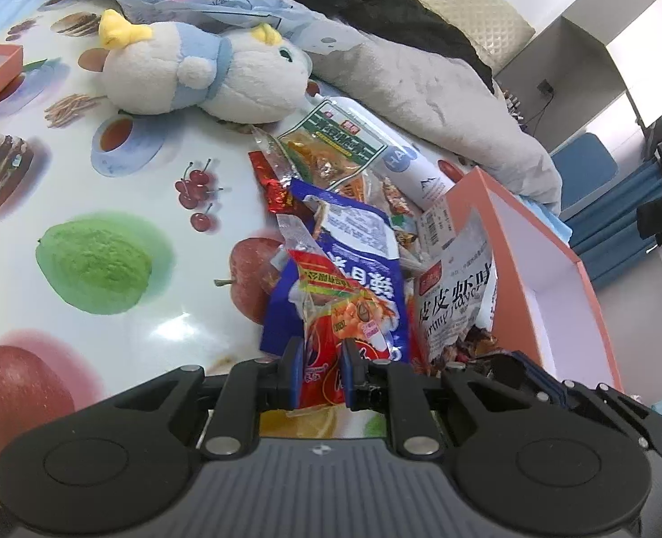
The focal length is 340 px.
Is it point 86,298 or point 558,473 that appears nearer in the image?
point 558,473

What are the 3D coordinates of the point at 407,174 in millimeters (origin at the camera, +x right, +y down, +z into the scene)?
(100, -123, 418)

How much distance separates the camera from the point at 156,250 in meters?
0.23

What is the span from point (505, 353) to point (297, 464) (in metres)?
0.17

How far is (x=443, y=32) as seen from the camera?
0.68 metres

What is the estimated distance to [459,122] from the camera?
0.57 metres

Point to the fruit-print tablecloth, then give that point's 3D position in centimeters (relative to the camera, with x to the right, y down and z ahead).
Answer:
(99,174), at (-19.3, -7.9, 22.5)

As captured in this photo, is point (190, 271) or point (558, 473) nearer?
point (558, 473)

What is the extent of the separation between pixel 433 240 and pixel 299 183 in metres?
0.18

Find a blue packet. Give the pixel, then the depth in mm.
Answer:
[360,251], 286 mm

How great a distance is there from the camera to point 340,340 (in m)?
0.15

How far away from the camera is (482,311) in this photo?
207 mm

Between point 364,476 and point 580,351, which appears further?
point 580,351

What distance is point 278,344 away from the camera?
0.23m

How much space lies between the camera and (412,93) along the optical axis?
54.1 cm

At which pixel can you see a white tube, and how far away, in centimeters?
[409, 165], 41.3 centimeters

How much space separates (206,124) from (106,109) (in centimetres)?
11.4

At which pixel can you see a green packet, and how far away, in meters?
[333, 147], 0.377 meters

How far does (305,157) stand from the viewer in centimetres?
32.8

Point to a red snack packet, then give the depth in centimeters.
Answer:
(328, 327), 14.7 centimeters

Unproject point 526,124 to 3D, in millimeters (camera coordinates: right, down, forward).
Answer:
(1300, -952, 1808)

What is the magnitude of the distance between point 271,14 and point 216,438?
37.4 centimetres
